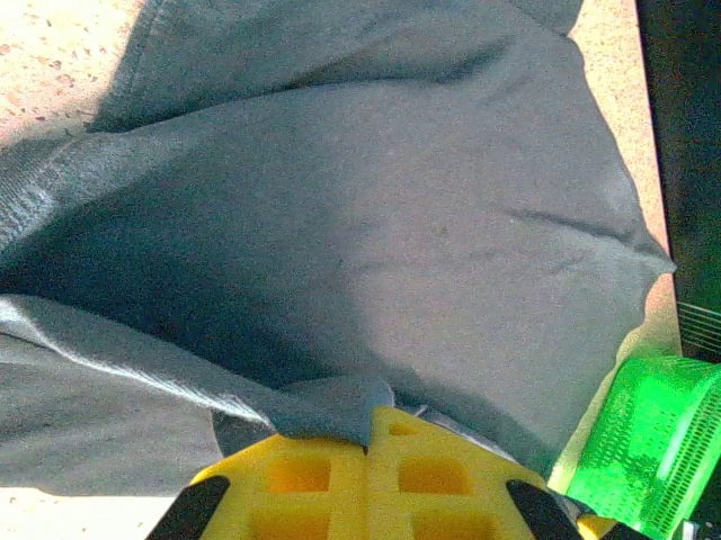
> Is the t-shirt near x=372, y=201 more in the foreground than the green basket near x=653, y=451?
Yes.
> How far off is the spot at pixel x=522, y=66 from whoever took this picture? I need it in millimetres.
301 mm.
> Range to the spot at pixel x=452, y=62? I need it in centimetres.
26.5 cm.
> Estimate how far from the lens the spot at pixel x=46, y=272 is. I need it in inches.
6.8 in.
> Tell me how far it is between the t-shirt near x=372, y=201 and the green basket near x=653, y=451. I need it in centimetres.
49.9 cm.
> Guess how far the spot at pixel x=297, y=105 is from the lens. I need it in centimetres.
21.6 cm.
